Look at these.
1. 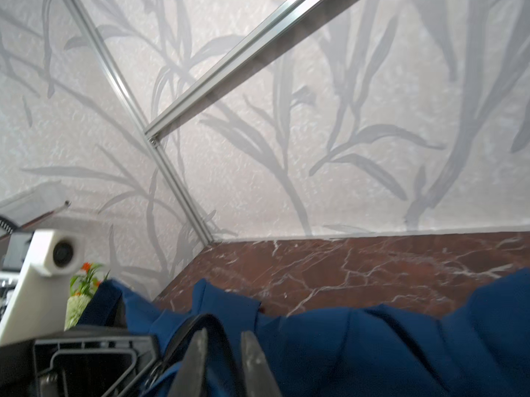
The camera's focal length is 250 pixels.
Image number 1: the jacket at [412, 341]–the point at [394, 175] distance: 30.7 cm
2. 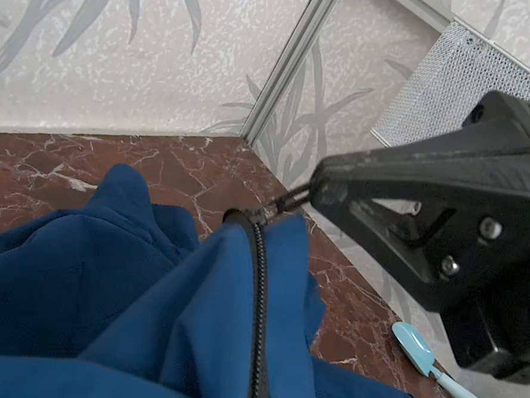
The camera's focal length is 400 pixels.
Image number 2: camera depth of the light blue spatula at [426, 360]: 64.3 cm
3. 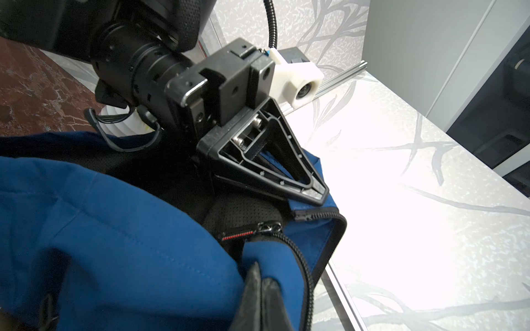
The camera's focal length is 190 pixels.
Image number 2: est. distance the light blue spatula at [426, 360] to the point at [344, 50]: 55.3 cm
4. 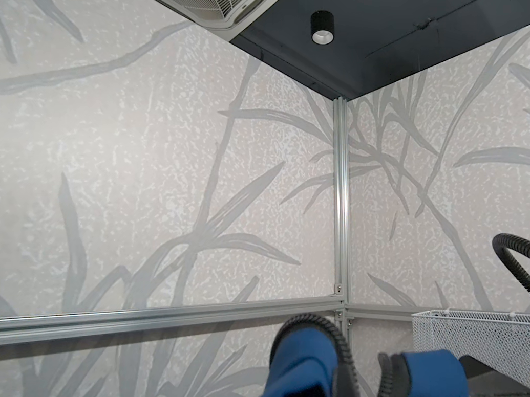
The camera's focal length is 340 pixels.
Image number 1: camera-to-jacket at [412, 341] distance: 22.1 cm
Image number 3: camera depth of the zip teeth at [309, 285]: 9.7 cm
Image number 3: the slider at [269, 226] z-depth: 11.3 cm
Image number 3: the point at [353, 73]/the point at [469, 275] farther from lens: the point at [353, 73]
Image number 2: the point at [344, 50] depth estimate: 83.9 cm
